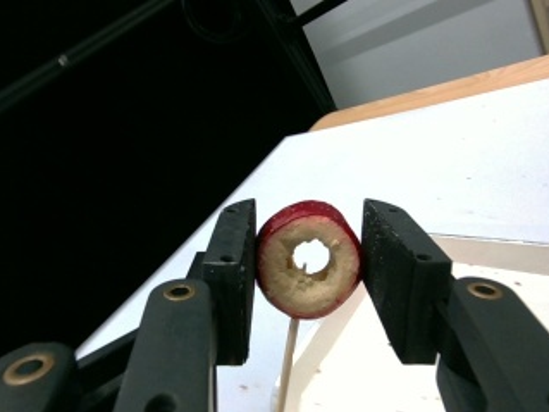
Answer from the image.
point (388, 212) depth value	0.09 meters
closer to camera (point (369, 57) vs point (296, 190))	point (296, 190)
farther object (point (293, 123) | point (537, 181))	point (293, 123)
